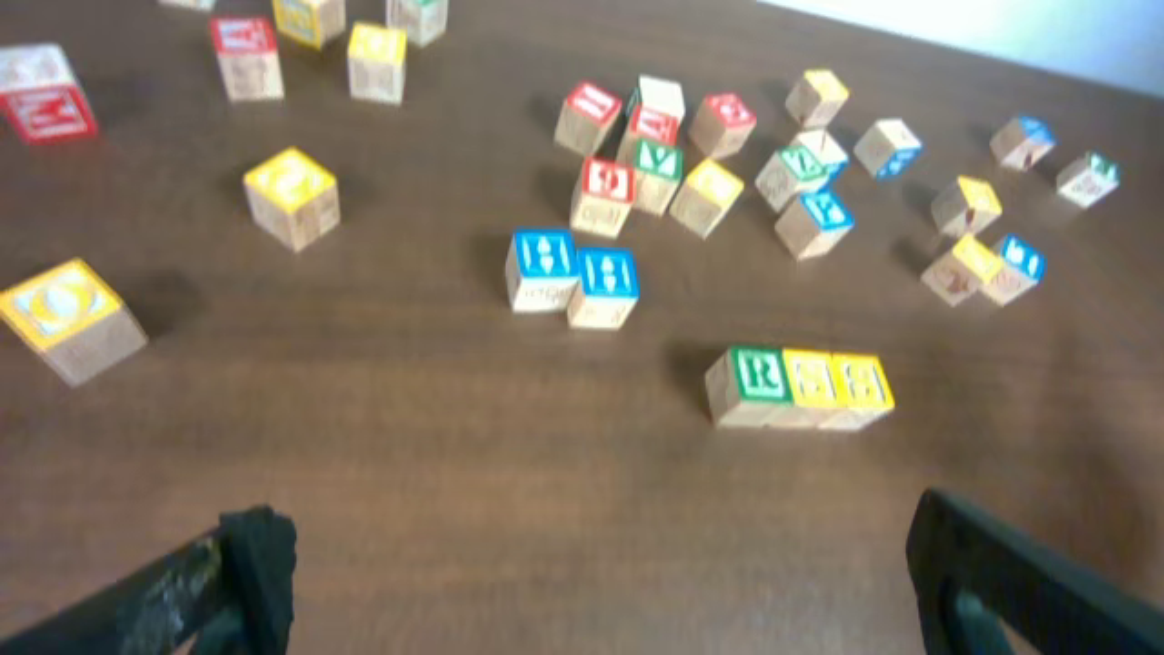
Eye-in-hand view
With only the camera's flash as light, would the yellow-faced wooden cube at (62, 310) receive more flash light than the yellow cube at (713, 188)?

Yes.

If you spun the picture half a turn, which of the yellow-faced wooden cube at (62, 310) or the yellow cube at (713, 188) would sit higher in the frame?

The yellow-faced wooden cube.

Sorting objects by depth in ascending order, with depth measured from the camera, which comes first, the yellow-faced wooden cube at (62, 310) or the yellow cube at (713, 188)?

The yellow-faced wooden cube.

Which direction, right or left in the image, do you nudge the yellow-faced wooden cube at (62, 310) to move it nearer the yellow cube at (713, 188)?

Right.

